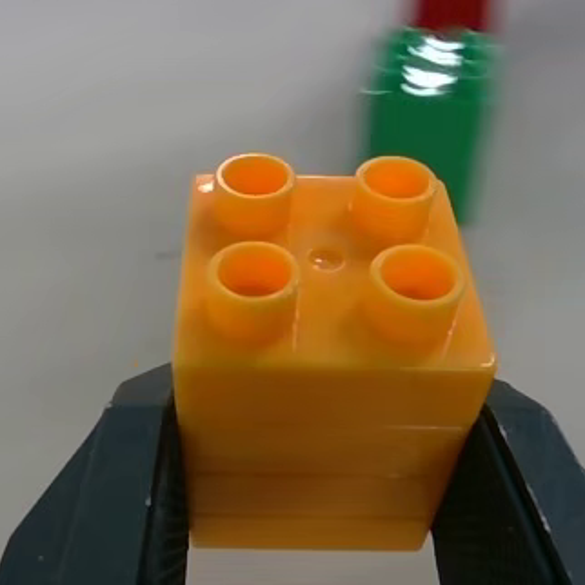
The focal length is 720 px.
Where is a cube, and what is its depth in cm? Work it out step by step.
Location: (326, 356)
Endpoints: (175, 351), (493, 355)
Apparent size = sqrt((493 - 175)^2 + (355 - 351)^2) = 318 px
Real size ≈ 3.3 cm
Depth = focal length * real size / apparent size = 720 * 3.3 / 318 = 7.5 cm
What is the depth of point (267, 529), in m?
0.090
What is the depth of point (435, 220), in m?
0.087
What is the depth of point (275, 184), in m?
0.088
